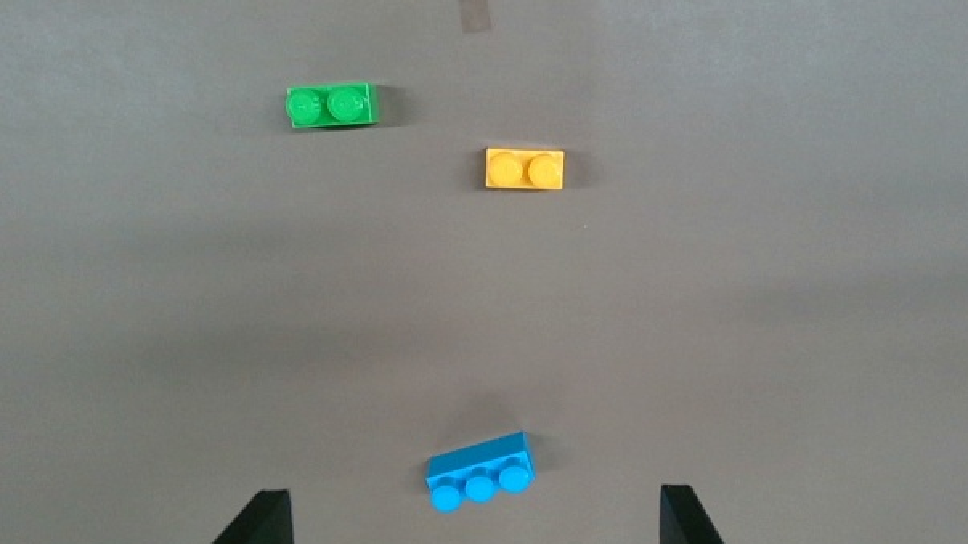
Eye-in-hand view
- To drag a cursor across this photo from the green brick at (x=333, y=105) to the yellow block at (x=511, y=169), which way would you move the mouse, right or left?
= right
- Reading the scene right to left like a line of text, which comes first, the green brick at (x=333, y=105) or the yellow block at (x=511, y=169)?
= the yellow block
